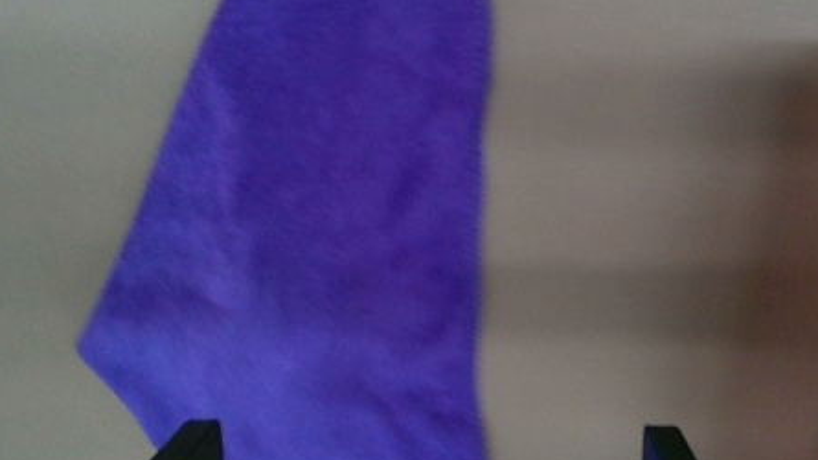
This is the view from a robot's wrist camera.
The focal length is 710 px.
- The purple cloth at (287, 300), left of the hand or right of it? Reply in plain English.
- Left, judging by the image.
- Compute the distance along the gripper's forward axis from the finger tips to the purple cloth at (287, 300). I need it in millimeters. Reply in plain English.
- Still 142mm.
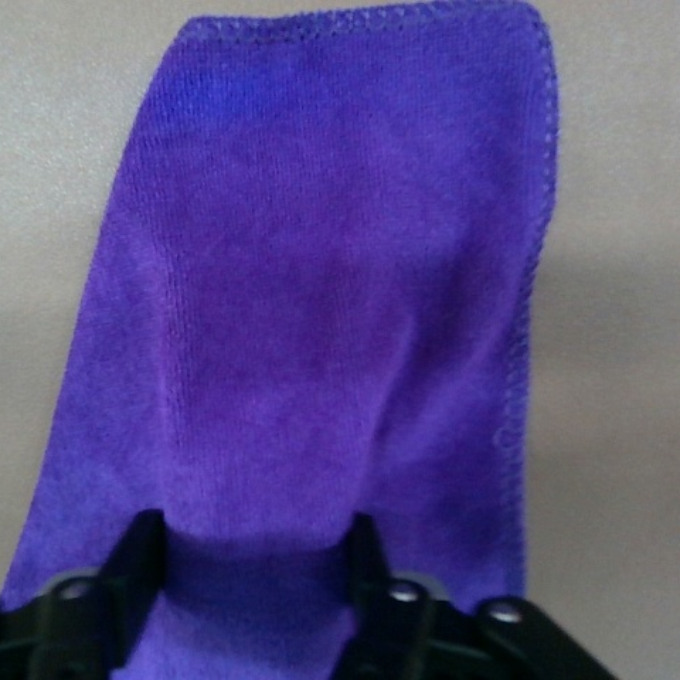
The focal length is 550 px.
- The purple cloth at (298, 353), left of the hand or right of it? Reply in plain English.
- Right, judging by the image.
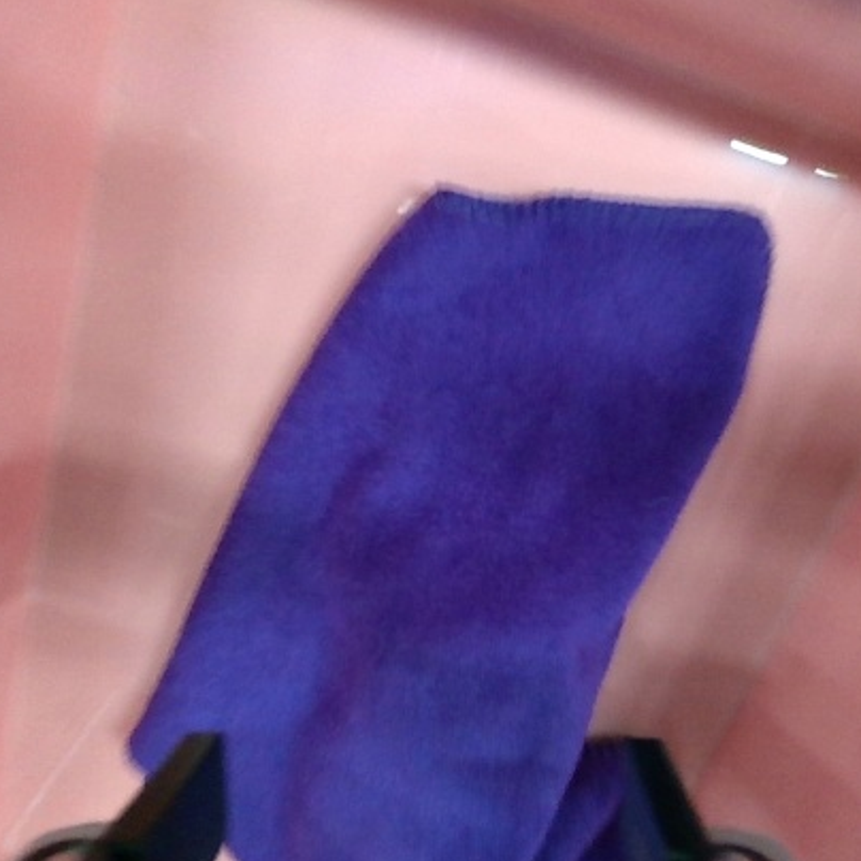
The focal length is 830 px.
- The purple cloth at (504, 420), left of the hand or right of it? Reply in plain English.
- Right, judging by the image.
